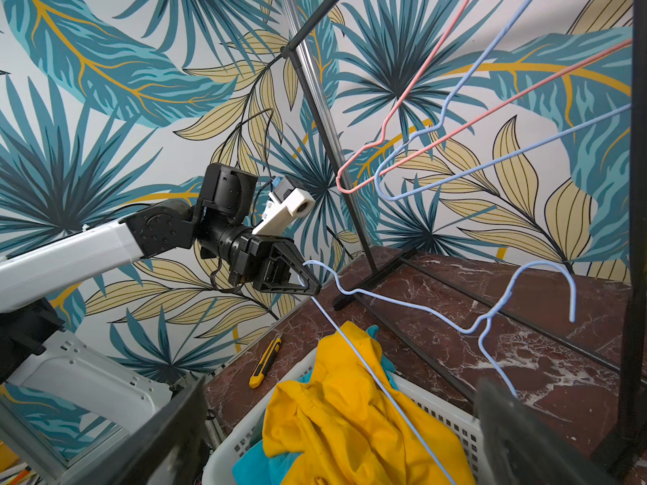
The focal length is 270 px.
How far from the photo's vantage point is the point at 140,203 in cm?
70.2

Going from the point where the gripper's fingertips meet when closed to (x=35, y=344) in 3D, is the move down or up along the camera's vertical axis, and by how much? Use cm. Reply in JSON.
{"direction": "down", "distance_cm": 7.3}

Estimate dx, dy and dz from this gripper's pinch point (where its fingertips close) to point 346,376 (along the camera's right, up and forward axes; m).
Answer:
(0.030, -0.141, 0.322)

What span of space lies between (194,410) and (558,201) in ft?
2.412

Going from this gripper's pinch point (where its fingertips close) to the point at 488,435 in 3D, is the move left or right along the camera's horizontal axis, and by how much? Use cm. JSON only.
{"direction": "right", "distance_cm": 4.7}

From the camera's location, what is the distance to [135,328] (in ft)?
2.386

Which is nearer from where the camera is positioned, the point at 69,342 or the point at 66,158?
the point at 69,342

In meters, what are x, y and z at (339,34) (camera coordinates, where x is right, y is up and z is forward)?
(0.050, 0.570, 0.790)

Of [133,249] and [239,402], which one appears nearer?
[133,249]

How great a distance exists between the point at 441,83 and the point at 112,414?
87.3cm

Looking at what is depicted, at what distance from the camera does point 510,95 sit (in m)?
0.545

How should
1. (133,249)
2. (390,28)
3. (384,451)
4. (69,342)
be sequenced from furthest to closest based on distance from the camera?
(390,28) → (69,342) → (133,249) → (384,451)

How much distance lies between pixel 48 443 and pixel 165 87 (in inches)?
32.17

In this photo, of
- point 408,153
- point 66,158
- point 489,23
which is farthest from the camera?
point 408,153

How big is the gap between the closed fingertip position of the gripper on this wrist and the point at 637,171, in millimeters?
292

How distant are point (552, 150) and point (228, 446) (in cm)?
77.5

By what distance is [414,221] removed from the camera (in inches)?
35.02

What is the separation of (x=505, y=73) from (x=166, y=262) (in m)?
0.898

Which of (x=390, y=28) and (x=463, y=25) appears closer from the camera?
(x=463, y=25)

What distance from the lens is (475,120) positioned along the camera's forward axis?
0.529 meters

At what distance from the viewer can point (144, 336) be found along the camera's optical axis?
2.430ft

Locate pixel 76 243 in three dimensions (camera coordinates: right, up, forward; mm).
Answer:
(-310, -1, 364)

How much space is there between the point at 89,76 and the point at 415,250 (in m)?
0.912

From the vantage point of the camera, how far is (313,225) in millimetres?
999

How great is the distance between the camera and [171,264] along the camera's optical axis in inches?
29.75

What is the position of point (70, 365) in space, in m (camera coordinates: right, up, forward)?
(-0.345, -0.157, 0.398)

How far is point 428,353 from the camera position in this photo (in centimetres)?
55.1
